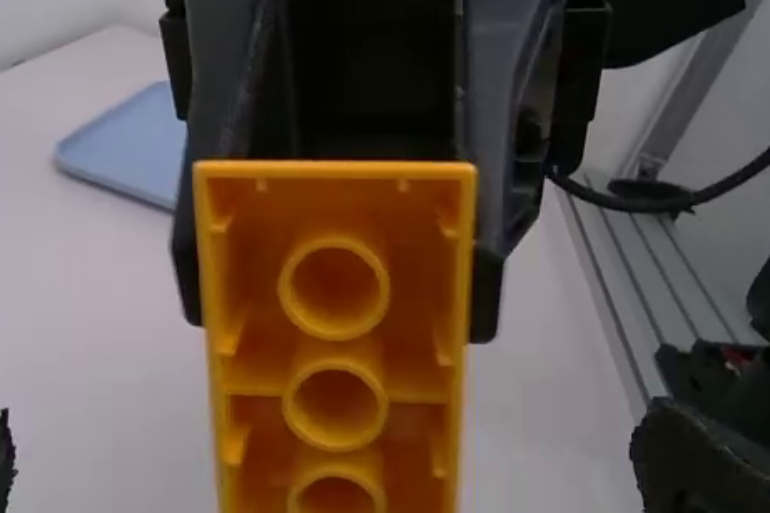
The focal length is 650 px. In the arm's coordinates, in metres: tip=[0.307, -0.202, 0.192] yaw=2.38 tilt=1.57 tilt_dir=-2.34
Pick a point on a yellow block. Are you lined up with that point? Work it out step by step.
Yellow block: pixel (334, 263)
Where the gripper would land, going straight down: (316, 435)
Gap right in the image: about -0.005 m, ignoring height (the point only appears right of the landing spot because of the viewpoint)
Gap up in the image: about -0.003 m
Image right, in the arm's axes = (cos(yaw), sin(yaw)) = (cos(2.38), sin(2.38)) = (-0.724, 0.690)
Image up, in the arm's axes = (-sin(yaw), cos(yaw)) = (-0.690, -0.724)
Move = gap right * image right + gap up * image up = -0.005 * (-0.724, 0.690) + (-0.003) * (-0.690, -0.724) = (0.006, -0.001) m
Target = tip + move = (0.307, -0.202) + (0.006, -0.001) = (0.313, -0.203) m
Length of the move = sqrt(0.006^2 + (-0.001)^2) = 0.006 m
Lined up (within 0.02 m)? 0.006 < 0.02, so yes
